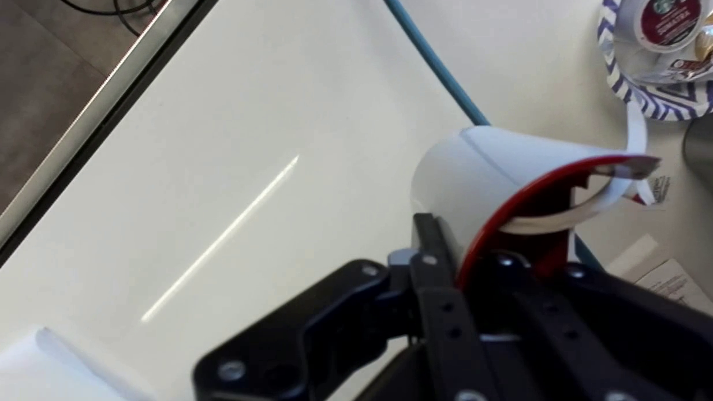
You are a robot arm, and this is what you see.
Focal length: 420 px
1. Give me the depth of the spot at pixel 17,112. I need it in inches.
46.3
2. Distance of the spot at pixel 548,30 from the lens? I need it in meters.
0.350
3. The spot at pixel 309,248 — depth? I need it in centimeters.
40.3
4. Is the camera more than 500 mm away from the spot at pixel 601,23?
No
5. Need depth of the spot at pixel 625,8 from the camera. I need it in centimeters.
30.9
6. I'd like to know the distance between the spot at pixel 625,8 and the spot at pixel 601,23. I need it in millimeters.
18
